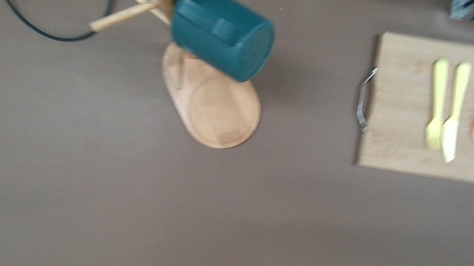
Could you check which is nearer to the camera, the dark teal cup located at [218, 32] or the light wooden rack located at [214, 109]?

dark teal cup

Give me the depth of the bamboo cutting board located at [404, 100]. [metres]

0.61

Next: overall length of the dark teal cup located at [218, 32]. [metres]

0.12

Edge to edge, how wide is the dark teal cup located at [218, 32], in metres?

0.07

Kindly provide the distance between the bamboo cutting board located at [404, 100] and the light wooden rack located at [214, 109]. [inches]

13

